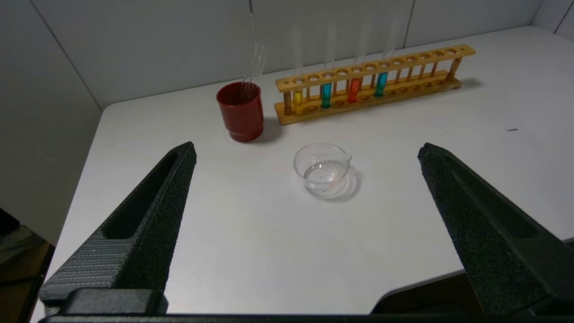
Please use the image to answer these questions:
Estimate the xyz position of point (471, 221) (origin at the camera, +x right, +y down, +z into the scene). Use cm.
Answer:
(5.7, 1.9, 8.8)

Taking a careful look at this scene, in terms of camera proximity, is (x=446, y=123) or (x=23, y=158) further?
(x=23, y=158)

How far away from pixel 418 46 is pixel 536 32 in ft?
0.980

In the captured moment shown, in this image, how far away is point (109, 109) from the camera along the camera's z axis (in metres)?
0.662

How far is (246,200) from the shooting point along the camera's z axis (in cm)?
45.7

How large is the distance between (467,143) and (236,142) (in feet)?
1.361

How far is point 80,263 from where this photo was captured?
0.069m

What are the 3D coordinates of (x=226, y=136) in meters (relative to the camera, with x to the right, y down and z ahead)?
(-0.112, -0.044, 0.563)

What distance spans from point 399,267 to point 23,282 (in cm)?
161.9

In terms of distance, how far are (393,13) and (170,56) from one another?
1.781 ft

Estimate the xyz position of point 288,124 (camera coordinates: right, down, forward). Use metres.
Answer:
(0.009, -0.069, 0.574)

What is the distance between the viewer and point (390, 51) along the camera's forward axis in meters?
0.738

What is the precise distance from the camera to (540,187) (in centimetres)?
43.0

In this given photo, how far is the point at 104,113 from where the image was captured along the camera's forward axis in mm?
651

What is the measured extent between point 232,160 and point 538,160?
0.508 m

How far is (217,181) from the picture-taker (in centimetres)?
48.8

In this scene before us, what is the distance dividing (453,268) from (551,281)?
0.352 m

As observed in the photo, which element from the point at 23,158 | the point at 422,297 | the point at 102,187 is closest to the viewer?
the point at 422,297

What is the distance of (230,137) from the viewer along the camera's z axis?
56.0cm

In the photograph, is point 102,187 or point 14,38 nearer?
point 102,187

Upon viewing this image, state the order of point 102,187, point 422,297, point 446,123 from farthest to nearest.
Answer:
1. point 446,123
2. point 102,187
3. point 422,297

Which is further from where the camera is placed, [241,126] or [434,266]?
[241,126]

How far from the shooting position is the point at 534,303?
0.212ft
